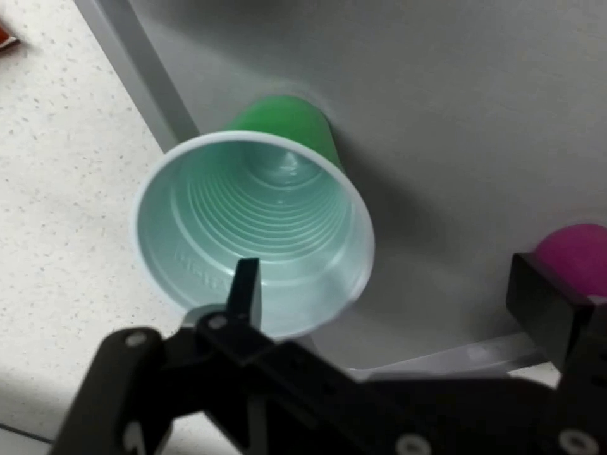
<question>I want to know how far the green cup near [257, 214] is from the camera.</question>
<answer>About 9.5 inches</answer>
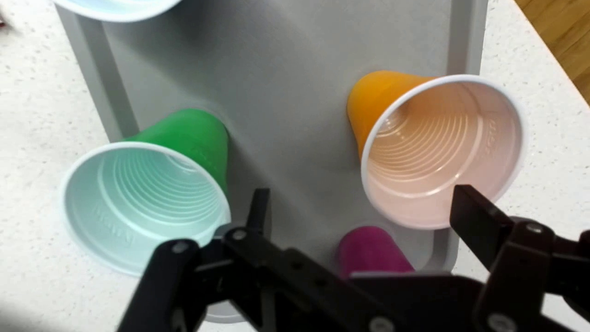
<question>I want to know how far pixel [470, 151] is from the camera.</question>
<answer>About 8.8 inches</answer>
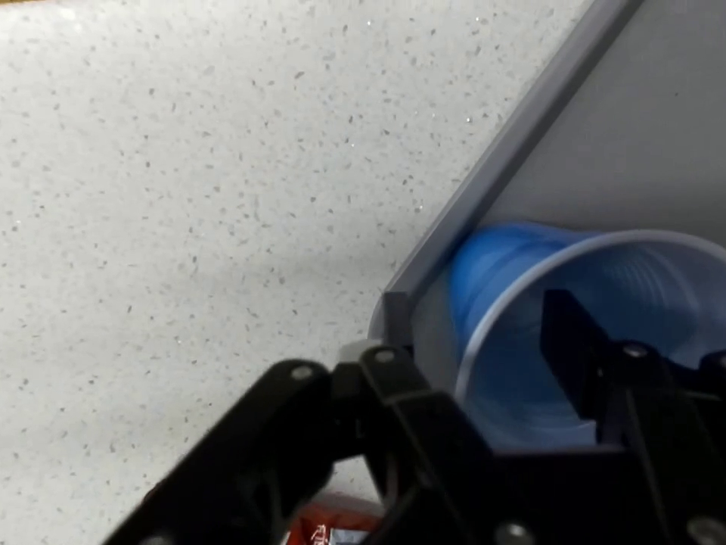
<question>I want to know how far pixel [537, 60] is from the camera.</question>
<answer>About 9.7 inches</answer>
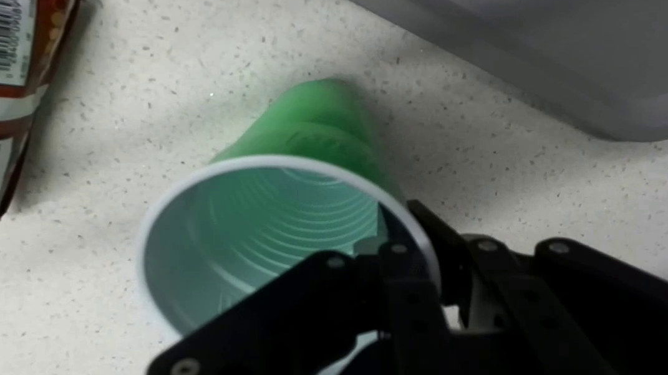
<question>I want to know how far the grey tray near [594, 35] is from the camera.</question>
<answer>About 9.3 inches</answer>
